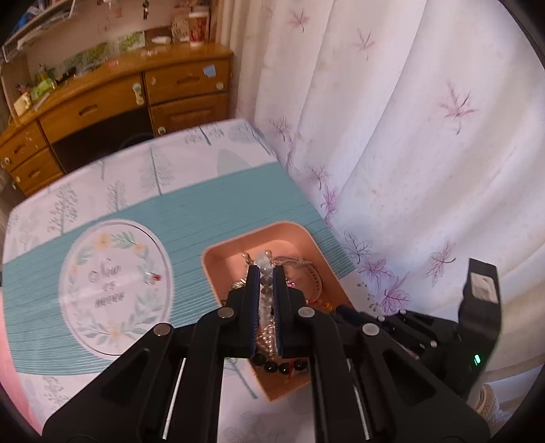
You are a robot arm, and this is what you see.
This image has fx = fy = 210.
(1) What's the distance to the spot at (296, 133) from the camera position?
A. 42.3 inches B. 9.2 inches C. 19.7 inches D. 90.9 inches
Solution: C
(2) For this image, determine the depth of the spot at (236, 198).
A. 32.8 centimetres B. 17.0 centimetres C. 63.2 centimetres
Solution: A
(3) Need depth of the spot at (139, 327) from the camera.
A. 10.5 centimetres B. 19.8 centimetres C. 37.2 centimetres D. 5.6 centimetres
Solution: B
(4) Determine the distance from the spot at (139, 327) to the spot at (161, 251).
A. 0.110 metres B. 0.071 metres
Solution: A
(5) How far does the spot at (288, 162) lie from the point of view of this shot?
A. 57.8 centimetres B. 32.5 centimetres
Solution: A
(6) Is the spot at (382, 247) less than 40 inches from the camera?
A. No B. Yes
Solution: B
